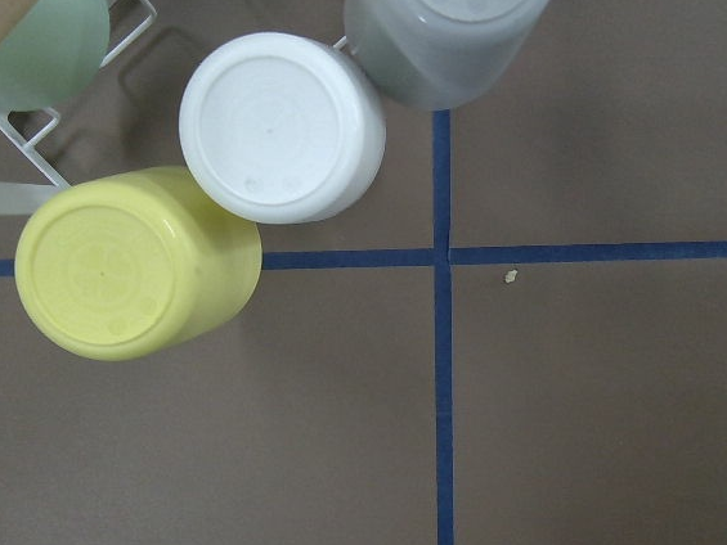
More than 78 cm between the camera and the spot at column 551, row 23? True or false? false
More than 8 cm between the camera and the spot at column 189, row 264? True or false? true
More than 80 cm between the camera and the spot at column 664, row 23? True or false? false
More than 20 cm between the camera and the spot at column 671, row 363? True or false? true
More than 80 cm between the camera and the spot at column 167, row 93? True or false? false
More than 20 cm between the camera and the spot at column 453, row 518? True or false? true
